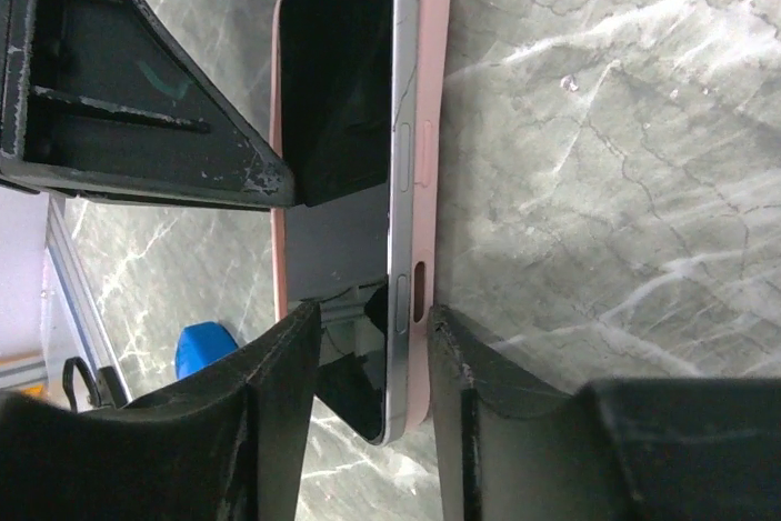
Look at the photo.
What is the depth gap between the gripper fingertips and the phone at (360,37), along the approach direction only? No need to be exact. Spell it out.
five centimetres

